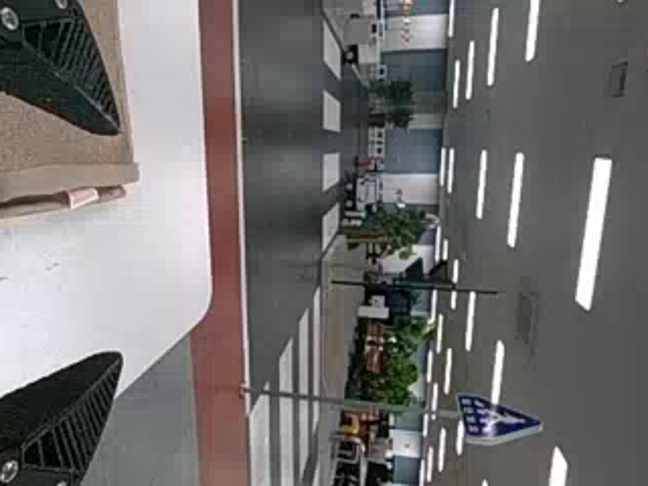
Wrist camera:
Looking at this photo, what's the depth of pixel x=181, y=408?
2.33m
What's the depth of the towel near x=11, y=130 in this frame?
0.24m
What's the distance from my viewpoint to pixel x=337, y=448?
8.40m
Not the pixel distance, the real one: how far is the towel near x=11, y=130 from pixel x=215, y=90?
2.63m
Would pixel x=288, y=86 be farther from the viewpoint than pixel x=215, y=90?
Yes
